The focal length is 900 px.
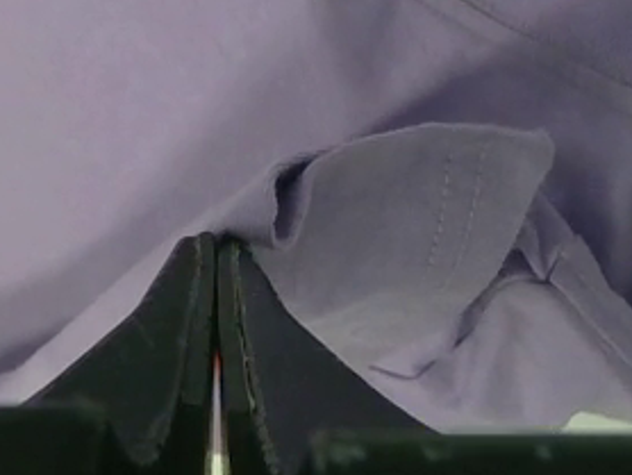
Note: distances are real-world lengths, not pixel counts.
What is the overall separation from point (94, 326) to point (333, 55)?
0.170 metres

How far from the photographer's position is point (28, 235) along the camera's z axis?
0.352 m

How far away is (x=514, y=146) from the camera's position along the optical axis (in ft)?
0.624

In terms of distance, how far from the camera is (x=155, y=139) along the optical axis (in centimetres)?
29.1

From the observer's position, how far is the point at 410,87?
9.06 inches

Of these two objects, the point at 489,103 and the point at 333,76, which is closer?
the point at 489,103

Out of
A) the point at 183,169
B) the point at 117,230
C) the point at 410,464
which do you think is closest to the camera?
the point at 410,464

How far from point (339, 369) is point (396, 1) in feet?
0.500

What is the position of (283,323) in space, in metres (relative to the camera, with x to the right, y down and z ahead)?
(-0.004, 0.010, 0.104)

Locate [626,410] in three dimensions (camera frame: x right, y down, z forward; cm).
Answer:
(7.3, 4.0, 22.5)

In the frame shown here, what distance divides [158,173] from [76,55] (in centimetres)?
4.9

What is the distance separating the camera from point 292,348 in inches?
3.80

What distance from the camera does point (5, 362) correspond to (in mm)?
408

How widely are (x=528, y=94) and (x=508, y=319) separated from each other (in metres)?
0.053

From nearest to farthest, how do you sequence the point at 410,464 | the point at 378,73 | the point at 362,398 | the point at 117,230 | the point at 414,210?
the point at 410,464, the point at 362,398, the point at 414,210, the point at 378,73, the point at 117,230

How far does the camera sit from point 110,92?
0.292m

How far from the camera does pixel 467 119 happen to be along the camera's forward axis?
0.225 meters

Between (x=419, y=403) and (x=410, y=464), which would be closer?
(x=410, y=464)

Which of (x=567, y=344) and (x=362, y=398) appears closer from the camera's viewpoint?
(x=362, y=398)

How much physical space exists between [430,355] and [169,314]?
0.138 meters

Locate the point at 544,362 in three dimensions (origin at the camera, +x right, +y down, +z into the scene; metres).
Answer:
(0.053, 0.029, 0.221)

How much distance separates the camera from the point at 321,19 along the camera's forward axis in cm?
23.8

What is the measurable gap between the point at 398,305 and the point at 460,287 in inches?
0.57
